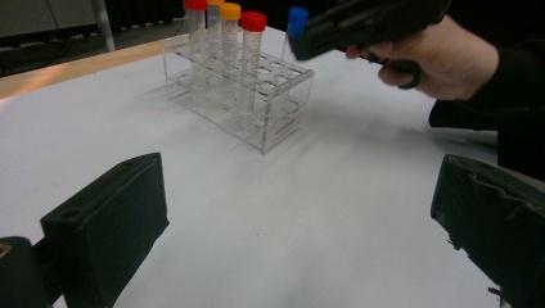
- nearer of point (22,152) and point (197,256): point (197,256)
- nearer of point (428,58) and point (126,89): point (428,58)
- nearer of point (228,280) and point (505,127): point (228,280)
